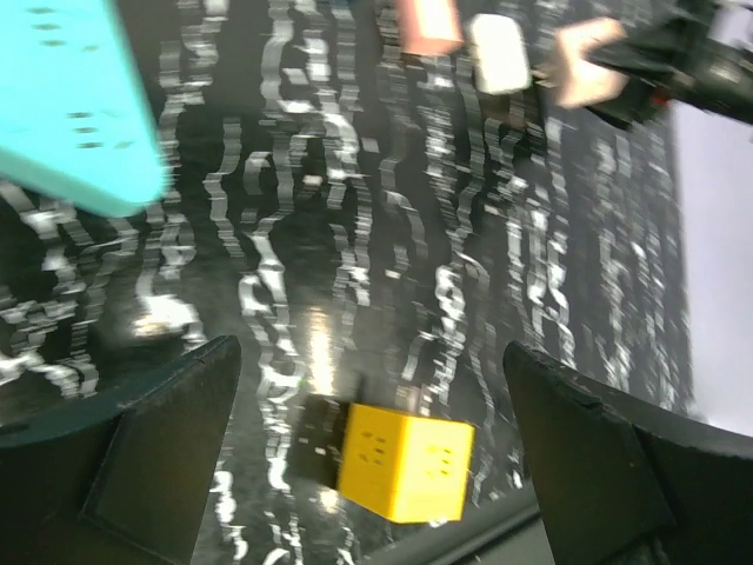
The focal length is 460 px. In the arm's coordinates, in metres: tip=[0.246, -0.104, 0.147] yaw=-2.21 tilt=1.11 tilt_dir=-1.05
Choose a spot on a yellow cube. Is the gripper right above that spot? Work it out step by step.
Yellow cube: at (394, 458)
Where the gripper would land: (217, 339)
Error right in the image ≈ 0.087 m
Error up in the image ≈ -0.069 m
Image right, in the arm's axes = (cos(yaw), sin(yaw)) = (cos(-2.21), sin(-2.21)) = (-0.597, -0.803)
Image up, in the arm's axes = (-sin(yaw), cos(yaw)) = (0.803, -0.597)
Move = error right × image right + error up × image up = 0.087 × (-0.597, -0.803) + (-0.069) × (0.803, -0.597) = (-0.107, -0.029) m
Target = tip + move = (0.246, -0.104) + (-0.107, -0.029) = (0.139, -0.133) m
Length of the move = √((-0.107)² + (-0.029)²) = 0.111 m
Lined up (within 0.02 m)? 0.111 ≥ 0.02, so no
